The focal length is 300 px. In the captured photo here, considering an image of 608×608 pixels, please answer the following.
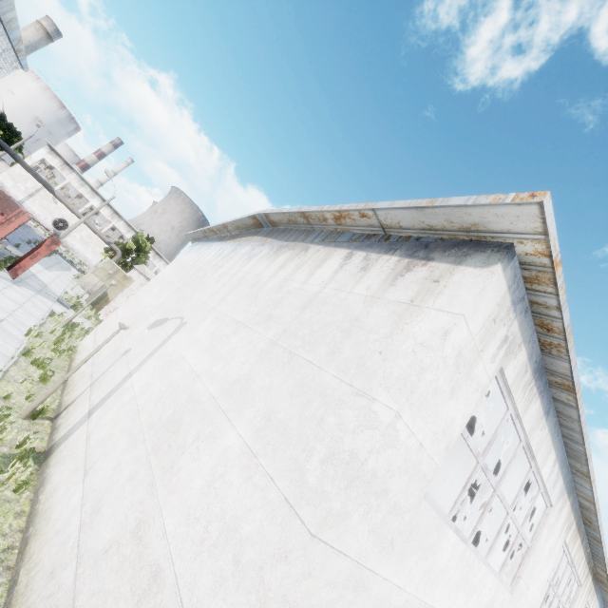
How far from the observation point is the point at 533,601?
7.50 m

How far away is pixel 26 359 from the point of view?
1060 cm

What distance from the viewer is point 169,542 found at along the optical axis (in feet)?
11.6

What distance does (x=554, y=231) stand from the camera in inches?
139

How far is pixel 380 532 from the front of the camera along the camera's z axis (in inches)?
131

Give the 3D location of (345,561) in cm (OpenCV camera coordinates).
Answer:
(42, 260, 307)

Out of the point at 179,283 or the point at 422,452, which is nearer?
the point at 422,452

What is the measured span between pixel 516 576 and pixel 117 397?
32.4 feet

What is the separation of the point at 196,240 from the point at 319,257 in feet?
40.1

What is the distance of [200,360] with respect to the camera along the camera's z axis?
6391mm

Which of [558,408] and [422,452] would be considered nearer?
[422,452]

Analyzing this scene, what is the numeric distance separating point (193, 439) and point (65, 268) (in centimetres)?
3813

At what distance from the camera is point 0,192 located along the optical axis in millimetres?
16078

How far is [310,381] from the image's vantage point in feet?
13.6

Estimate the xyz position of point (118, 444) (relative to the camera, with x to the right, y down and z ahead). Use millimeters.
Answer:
(-3553, 2681, 5816)

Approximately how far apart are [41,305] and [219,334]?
1605 centimetres

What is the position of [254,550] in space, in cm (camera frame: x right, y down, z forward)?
(-48, 237, 292)

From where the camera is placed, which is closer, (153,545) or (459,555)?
(153,545)

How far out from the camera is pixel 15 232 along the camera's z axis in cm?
2895

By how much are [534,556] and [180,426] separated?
27.3 feet

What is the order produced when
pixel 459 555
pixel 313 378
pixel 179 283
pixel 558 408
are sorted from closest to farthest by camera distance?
pixel 313 378
pixel 459 555
pixel 558 408
pixel 179 283

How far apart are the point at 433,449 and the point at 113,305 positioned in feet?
89.1

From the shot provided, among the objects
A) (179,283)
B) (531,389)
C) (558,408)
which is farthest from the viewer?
(179,283)
